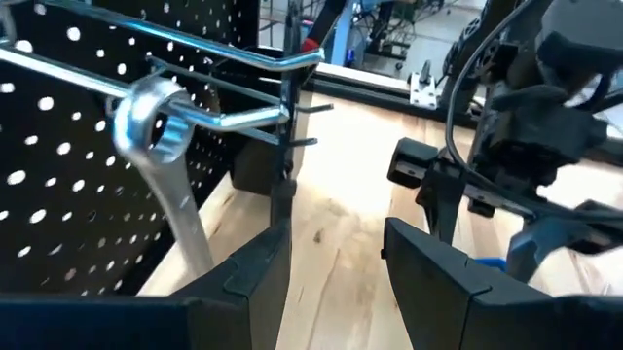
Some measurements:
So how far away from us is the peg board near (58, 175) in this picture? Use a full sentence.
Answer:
The z-distance from the camera to the peg board near (58, 175) is 6.8 inches.
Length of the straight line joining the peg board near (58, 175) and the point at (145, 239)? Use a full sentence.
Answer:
Going straight from the peg board near (58, 175) to the point at (145, 239) covers 4.3 inches.
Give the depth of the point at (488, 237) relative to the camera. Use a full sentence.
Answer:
The z-distance from the camera to the point at (488, 237) is 14.6 inches.
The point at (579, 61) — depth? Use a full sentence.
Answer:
The image puts the point at (579, 61) at a depth of 8.4 inches.
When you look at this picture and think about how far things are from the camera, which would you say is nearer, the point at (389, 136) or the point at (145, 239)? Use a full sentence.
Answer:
Between the point at (389, 136) and the point at (145, 239), the lens is nearest to the point at (145, 239).
